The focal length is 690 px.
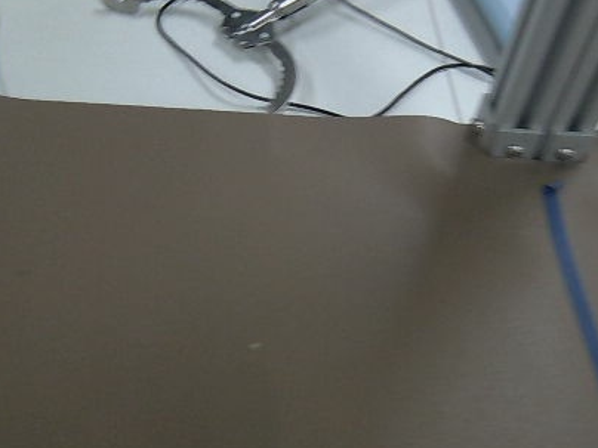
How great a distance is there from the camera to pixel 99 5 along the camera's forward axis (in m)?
0.622

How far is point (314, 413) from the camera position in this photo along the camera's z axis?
11.78 inches

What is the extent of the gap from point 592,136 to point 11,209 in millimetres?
317

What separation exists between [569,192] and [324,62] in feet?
0.914

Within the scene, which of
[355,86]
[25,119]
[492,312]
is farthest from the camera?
[355,86]

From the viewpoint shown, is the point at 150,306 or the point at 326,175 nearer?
the point at 150,306

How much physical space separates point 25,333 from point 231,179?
12.7cm

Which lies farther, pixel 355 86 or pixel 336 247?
pixel 355 86

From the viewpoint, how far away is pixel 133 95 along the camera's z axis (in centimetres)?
55.6

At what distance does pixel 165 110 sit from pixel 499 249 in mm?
204

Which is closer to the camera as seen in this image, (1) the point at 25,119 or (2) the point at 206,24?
(1) the point at 25,119

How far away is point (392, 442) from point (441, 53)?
423 millimetres

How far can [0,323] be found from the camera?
12.44 inches

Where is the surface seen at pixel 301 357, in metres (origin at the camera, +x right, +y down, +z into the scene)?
(0.001, 0.061, 0.315)

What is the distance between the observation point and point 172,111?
1.325ft

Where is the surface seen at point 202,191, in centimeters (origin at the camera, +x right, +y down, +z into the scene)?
(-5.1, -1.7, 37.0)

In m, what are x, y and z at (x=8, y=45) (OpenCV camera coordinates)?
(-0.232, -0.143, 0.581)

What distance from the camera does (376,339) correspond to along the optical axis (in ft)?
1.062

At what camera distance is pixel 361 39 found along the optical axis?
0.626 metres

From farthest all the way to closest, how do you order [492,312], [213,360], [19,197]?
[19,197] > [492,312] > [213,360]

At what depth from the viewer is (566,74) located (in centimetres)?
35.7

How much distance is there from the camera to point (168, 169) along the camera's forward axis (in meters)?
0.378

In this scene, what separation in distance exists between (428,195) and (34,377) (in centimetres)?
21.6
